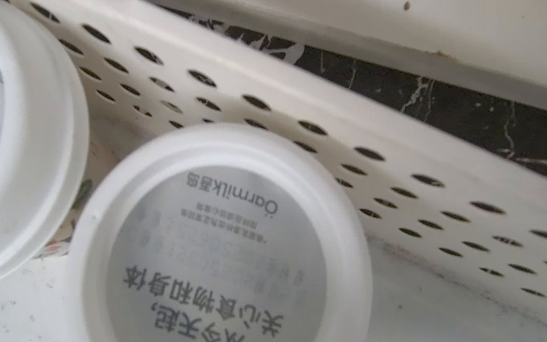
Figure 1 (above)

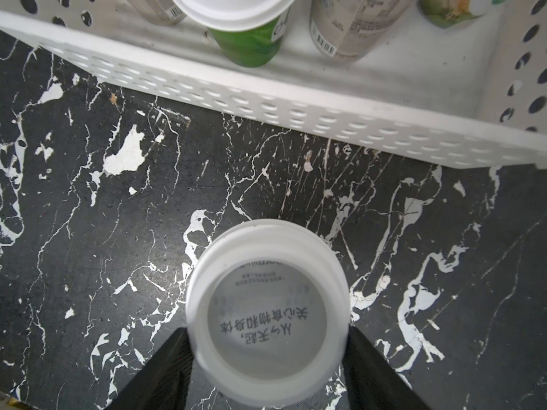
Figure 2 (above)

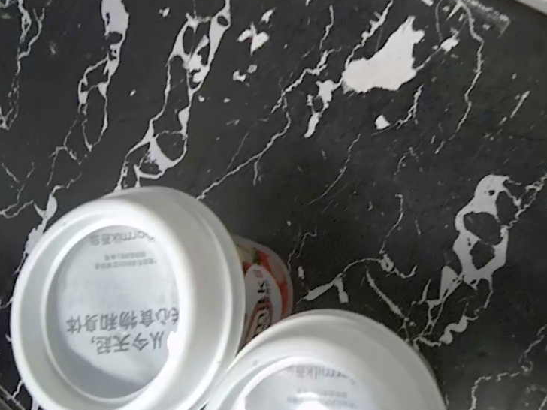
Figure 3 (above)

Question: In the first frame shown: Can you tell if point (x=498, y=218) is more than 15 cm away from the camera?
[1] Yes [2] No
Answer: [2] No

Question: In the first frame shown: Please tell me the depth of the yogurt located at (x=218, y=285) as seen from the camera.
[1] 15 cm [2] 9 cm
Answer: [2] 9 cm

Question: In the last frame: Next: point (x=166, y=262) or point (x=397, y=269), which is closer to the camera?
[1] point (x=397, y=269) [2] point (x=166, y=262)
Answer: [2] point (x=166, y=262)

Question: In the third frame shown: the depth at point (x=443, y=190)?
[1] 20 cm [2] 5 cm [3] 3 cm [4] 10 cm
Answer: [1] 20 cm

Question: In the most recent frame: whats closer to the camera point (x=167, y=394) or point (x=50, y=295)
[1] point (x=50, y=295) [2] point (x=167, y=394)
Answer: [2] point (x=167, y=394)

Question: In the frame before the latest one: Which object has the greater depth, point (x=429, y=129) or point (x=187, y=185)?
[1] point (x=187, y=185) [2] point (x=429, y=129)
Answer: [1] point (x=187, y=185)

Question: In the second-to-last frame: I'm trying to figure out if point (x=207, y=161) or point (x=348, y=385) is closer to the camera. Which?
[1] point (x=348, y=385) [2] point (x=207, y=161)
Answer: [1] point (x=348, y=385)

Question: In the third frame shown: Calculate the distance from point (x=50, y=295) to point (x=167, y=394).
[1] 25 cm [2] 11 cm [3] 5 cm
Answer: [3] 5 cm

